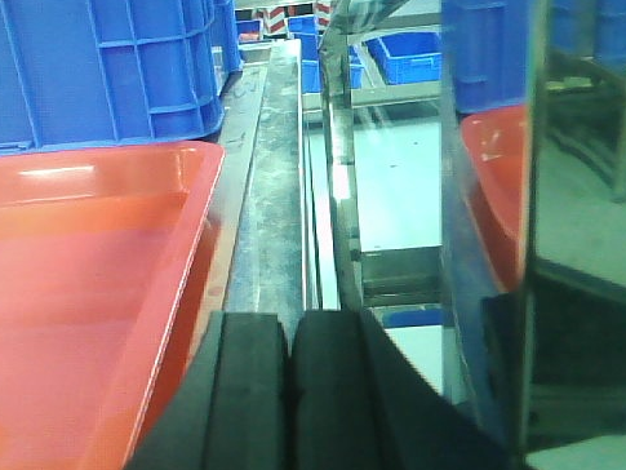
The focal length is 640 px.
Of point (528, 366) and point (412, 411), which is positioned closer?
point (412, 411)

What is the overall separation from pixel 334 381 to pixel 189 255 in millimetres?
204

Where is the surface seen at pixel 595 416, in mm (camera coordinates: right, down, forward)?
(49, 32, 117)

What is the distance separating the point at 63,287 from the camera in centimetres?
32.5

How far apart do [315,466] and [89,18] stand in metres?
0.46

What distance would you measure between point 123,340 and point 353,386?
0.21 m

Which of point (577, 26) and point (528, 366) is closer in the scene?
point (577, 26)

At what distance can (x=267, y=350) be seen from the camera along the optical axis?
99mm

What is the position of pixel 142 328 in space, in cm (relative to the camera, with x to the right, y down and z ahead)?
(-6.7, 3.7, 25.1)

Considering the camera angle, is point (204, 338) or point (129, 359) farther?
point (129, 359)

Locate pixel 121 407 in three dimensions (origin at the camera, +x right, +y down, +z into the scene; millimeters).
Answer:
(-63, 57, 214)

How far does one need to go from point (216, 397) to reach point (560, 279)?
5.7cm

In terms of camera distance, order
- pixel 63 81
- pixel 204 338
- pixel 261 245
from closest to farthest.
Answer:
pixel 204 338, pixel 261 245, pixel 63 81

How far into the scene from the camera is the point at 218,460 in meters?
0.08

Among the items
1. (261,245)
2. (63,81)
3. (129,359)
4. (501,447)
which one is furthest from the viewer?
(63,81)

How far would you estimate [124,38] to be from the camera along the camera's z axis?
46.9 cm

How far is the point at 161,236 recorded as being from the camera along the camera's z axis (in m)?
0.37

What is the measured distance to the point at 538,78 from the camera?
8.7cm

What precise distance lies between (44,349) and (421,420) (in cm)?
23.6

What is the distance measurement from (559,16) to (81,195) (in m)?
0.38

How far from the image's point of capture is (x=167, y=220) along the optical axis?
1.264 feet

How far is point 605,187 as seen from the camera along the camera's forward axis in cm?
9.2

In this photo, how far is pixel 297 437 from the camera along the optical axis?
0.08 meters
